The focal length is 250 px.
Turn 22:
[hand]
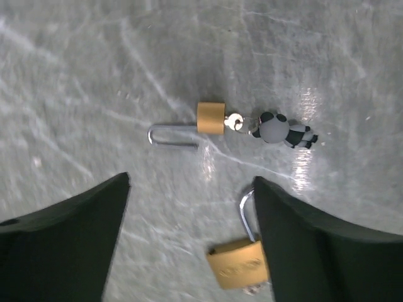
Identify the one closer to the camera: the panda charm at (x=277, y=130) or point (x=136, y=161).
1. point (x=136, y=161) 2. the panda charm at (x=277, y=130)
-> 2. the panda charm at (x=277, y=130)
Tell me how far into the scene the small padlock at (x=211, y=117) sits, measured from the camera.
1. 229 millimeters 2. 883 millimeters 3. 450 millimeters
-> 1. 229 millimeters
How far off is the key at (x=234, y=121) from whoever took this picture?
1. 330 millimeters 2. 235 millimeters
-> 2. 235 millimeters
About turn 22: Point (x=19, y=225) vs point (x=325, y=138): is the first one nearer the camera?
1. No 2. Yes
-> 2. Yes
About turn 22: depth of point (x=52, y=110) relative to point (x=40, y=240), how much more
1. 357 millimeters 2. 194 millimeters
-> 2. 194 millimeters
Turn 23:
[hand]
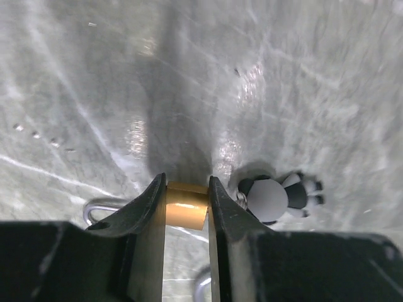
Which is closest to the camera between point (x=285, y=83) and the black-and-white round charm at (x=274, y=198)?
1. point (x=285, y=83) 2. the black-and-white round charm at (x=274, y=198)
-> 1. point (x=285, y=83)
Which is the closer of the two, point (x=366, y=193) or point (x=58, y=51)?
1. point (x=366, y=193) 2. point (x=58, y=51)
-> 2. point (x=58, y=51)
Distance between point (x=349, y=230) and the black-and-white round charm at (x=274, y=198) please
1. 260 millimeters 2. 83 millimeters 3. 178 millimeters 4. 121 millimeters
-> 2. 83 millimeters
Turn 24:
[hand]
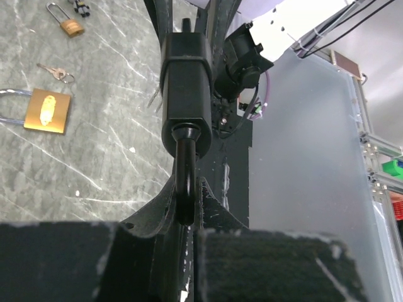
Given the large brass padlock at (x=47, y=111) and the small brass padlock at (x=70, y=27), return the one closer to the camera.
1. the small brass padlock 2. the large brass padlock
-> 2. the large brass padlock
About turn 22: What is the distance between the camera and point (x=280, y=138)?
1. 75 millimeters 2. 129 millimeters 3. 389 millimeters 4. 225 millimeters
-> 4. 225 millimeters
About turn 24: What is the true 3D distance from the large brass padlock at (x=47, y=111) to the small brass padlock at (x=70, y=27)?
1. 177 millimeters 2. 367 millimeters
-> 1. 177 millimeters
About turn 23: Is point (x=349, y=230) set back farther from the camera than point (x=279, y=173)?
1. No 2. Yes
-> 2. Yes
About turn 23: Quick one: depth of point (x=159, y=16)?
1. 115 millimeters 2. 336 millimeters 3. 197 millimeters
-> 1. 115 millimeters
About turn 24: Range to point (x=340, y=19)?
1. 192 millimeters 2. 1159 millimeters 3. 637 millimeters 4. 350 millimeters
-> 3. 637 millimeters
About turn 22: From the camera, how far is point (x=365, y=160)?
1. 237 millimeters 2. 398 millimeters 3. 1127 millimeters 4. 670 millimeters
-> 1. 237 millimeters
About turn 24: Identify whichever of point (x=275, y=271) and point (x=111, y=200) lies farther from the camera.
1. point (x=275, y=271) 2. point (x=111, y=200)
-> 2. point (x=111, y=200)
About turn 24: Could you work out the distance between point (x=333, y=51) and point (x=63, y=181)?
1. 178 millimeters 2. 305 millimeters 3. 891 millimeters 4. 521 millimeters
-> 3. 891 millimeters
